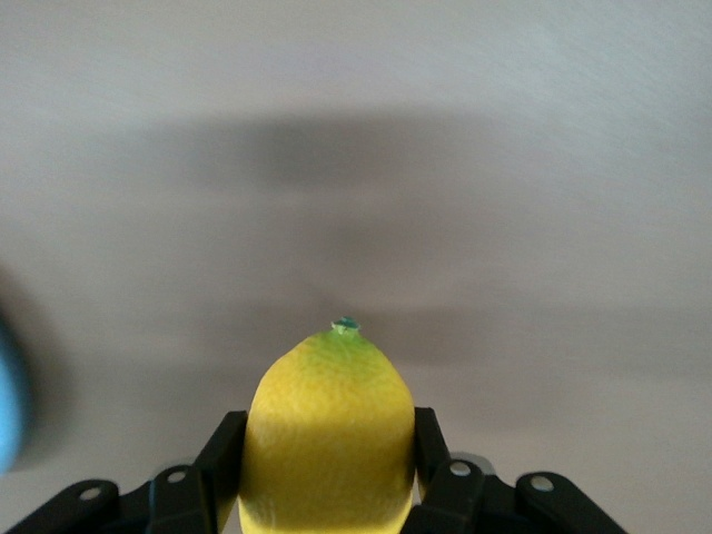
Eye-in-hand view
Operator: Tell me the distance from the viewpoint to the lemon seen at [326, 429].
Robot: About 11.9 cm.
Operator: Roughly how far is the point at [317, 27] from the lemon seen at [326, 429] in the actual scene?
Robot: ~15.7 cm
Operator: I need the actual distance from the point at [167, 36] to the point at [513, 323], not the on-screen one.
Robot: roughly 20.7 cm
